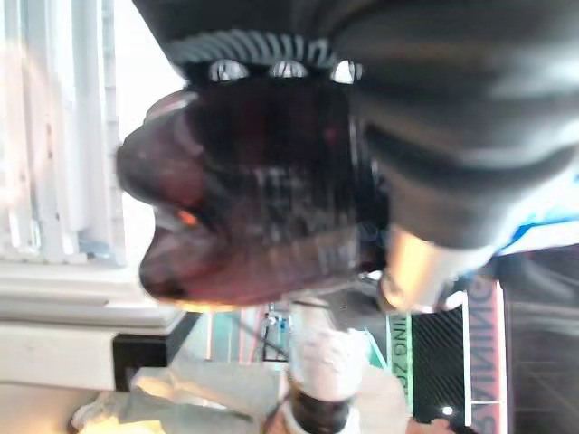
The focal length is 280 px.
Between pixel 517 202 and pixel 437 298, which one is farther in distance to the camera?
pixel 437 298

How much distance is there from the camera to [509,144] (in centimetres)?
4.9

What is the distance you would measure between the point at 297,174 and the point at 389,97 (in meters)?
0.033

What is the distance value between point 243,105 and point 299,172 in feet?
0.077

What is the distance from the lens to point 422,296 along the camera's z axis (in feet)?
0.309

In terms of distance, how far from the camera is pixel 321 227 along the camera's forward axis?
0.082m

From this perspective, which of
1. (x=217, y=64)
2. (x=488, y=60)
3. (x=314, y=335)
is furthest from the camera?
(x=314, y=335)

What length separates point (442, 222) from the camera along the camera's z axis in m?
0.065

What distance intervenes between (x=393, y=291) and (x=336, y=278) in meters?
0.027

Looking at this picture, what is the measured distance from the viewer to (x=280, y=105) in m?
0.077

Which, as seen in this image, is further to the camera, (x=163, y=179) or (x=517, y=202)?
(x=163, y=179)

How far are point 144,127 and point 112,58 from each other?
276 millimetres

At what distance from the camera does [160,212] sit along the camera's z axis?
84mm

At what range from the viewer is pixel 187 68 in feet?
0.246

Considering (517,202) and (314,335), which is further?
(314,335)

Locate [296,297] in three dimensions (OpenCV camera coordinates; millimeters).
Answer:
(0, 20, 87)

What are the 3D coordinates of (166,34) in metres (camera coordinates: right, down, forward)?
(-0.029, -0.044, 0.063)

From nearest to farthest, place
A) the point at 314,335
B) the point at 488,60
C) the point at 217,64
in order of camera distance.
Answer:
the point at 488,60 → the point at 217,64 → the point at 314,335

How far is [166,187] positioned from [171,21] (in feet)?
0.127

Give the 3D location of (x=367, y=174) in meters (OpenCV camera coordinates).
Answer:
(0.020, -0.016, 0.080)

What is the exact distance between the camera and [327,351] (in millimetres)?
224

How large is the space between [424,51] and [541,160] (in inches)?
1.15

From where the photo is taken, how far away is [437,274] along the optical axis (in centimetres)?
8.2
